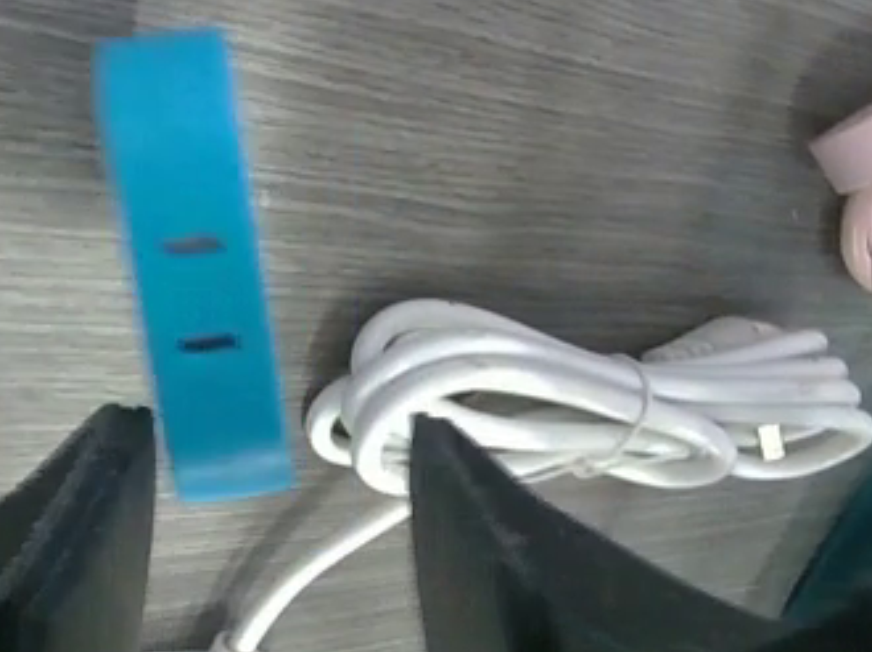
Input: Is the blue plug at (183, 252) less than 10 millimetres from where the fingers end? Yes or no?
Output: No.
